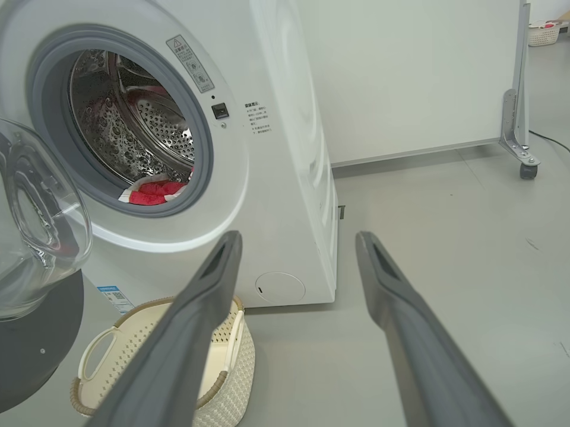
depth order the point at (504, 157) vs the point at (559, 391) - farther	The point at (504, 157).
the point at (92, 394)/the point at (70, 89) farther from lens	The point at (70, 89).
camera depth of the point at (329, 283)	22.0 inches.
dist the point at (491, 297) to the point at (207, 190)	21.4 inches.
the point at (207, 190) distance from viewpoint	19.6 inches.
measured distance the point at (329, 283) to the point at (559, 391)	14.4 inches.
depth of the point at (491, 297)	19.9 inches.
